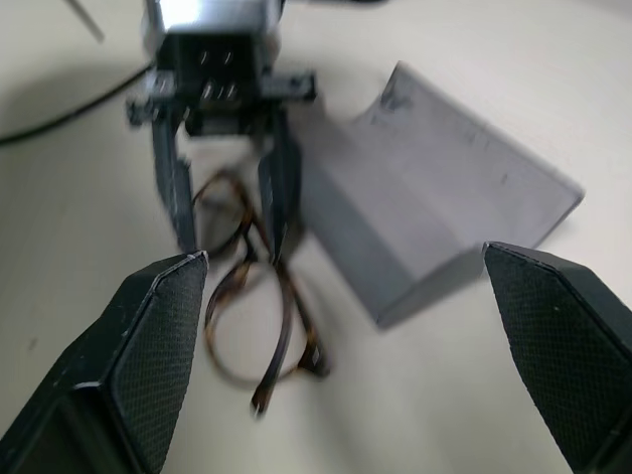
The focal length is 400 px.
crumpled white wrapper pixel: no crumpled white wrapper in this image
